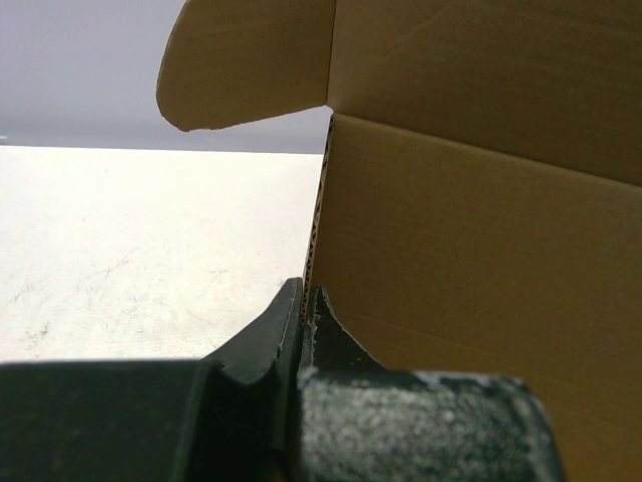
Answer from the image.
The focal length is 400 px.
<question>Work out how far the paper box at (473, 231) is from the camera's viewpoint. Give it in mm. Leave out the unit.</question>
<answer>164</answer>
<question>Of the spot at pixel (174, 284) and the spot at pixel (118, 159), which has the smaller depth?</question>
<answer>spot at pixel (174, 284)</answer>
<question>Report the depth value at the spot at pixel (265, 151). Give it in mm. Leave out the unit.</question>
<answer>593</answer>
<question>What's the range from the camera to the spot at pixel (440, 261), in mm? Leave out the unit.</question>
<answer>169</answer>
